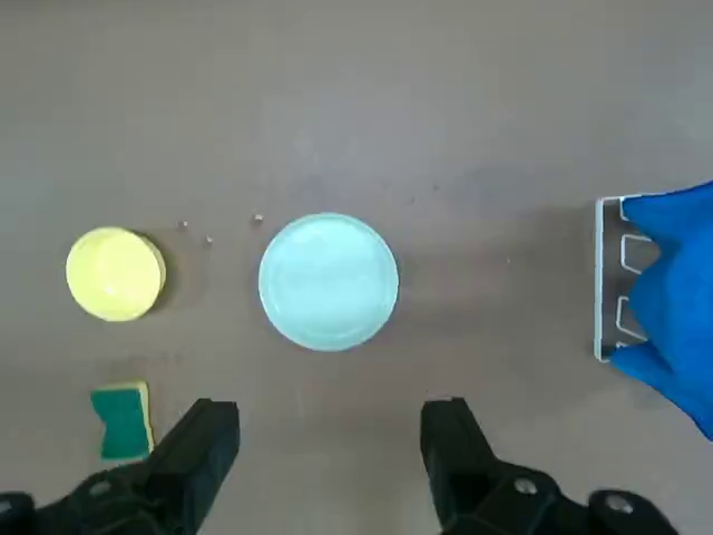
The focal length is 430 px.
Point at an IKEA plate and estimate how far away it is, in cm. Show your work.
Location: (328, 281)
Opposite edges: (259, 282), (398, 282)
Size in pixels = 398 - 259 = 139 px
Actual size ≈ 18.5 cm
Depth = focal length · actual size / size in pixels = 430 · 18.5 / 139 = 57.2 cm
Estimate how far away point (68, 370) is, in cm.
61.0
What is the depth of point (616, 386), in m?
0.61
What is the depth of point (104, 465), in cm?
63.4
